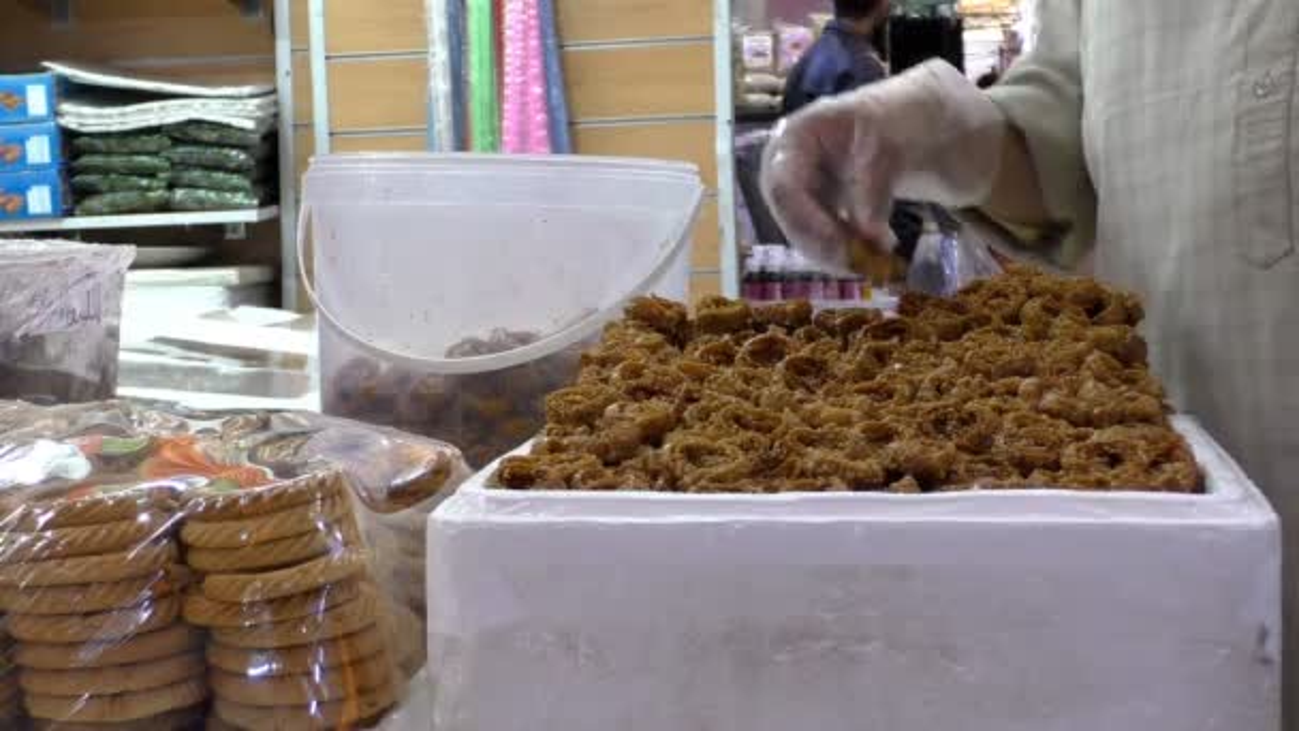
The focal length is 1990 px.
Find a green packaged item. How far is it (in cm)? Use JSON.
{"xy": [216, 157], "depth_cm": 324.1}
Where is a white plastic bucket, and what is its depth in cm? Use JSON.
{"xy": [479, 278], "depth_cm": 151.0}
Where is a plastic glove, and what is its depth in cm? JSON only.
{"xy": [879, 161], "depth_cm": 143.5}
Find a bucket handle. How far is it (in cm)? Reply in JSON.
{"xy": [498, 358], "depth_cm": 145.1}
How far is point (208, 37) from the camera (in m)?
3.512
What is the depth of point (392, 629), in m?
1.231
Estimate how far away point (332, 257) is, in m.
1.534
